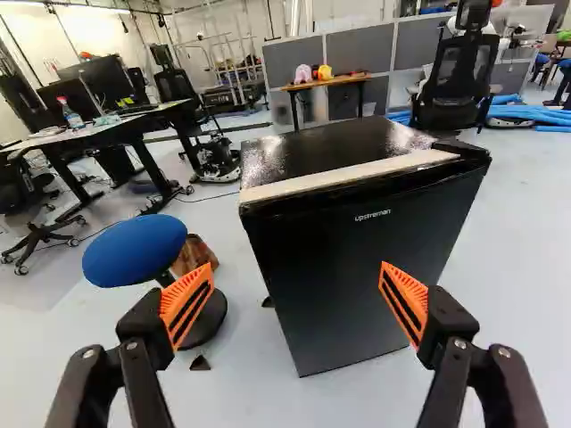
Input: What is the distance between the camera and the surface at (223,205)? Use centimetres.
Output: Close to 195.1cm.
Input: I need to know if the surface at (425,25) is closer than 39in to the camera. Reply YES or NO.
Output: NO
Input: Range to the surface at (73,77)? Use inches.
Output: The camera is 57.5in from the surface at (73,77).
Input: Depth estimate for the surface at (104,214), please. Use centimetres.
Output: 219.8cm.
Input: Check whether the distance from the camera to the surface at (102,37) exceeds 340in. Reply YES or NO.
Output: NO
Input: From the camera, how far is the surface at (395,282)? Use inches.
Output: Depth: 6.0in.
